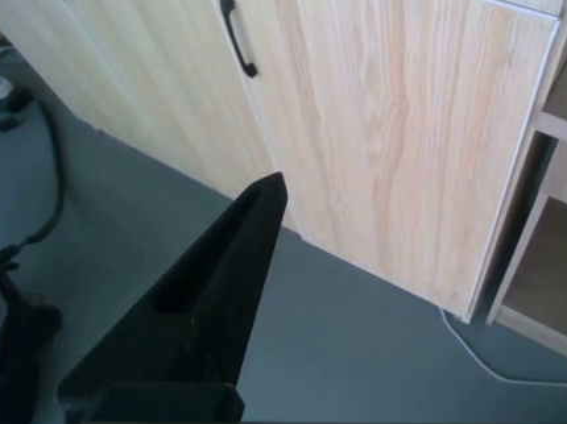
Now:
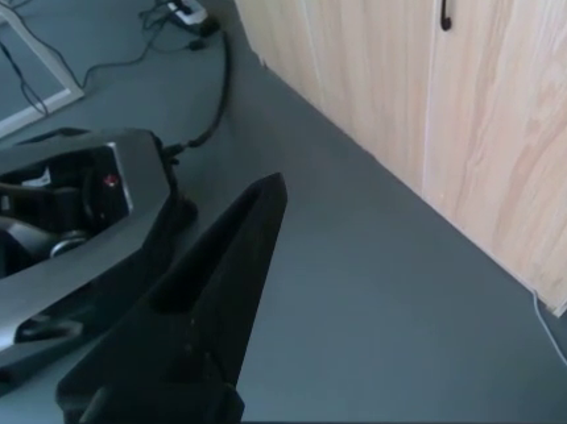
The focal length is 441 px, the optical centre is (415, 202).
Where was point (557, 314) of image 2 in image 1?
[465, 320]
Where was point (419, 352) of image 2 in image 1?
[336, 404]
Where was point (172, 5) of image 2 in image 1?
out of view
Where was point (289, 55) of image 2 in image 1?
[117, 119]
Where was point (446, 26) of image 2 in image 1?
[251, 73]
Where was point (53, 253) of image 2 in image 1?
out of view
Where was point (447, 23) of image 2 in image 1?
[251, 69]
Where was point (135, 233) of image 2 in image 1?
out of view
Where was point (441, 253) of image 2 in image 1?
[339, 290]
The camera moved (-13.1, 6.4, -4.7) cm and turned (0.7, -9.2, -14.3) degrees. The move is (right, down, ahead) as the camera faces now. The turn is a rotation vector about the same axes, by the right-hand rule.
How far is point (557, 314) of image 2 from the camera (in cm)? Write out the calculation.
In image 1: (465, 320)
Lens distortion: small
Without the rotation = (465, 320) rotated by (-0.7, 9.2, 14.3) degrees = (505, 347)
Shift in x = 505 - 557 = -52 px
Pixels from centre = 505 - 415 = 90 px
Depth = (focal length · move right - pixels from centre · move ahead) / shift = (441 · (-13.1) - 90 · (-4.7)) / (-52) = (-5777.1 - (-423)) / (-52) = -5354.1 / (-52) = 103.0 cm
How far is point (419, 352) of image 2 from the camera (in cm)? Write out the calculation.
In image 1: (336, 404)
Lens distortion: small
Without the rotation = (336, 404) rotated by (-0.7, 9.2, 14.3) degrees = (360, 389)
Shift in x = 360 - 419 = -59 px
Pixels from centre = 360 - 415 = -55 px
Depth = (focal length · move right - pixels from centre · move ahead) / shift = (441 · (-13.1) - (-55) · (-4.7)) / (-59) = (-5777.1 - 258.5) / (-59) = -6035.6 / (-59) = 102.3 cm
